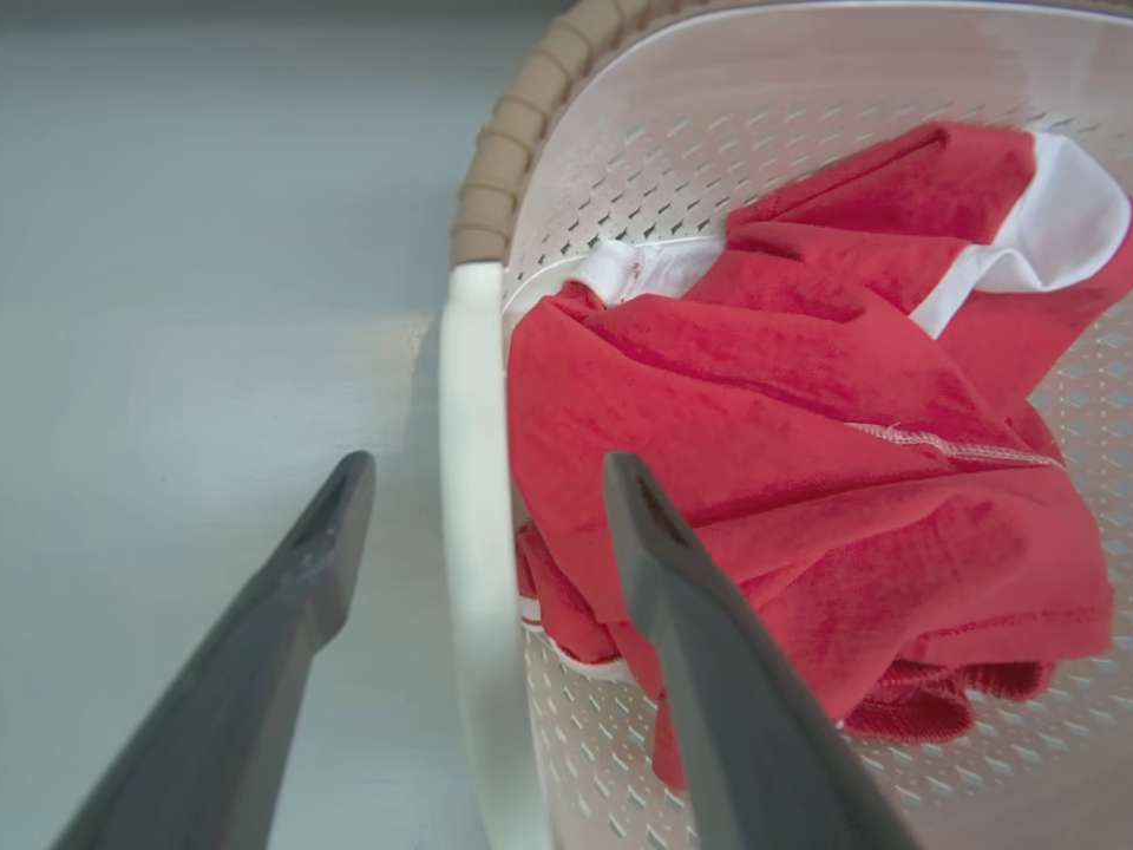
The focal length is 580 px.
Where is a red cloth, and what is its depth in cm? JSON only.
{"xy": [902, 544], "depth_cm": 15.0}
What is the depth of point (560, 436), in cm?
17.3
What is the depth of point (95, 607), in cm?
22.3
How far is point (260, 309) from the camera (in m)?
0.24
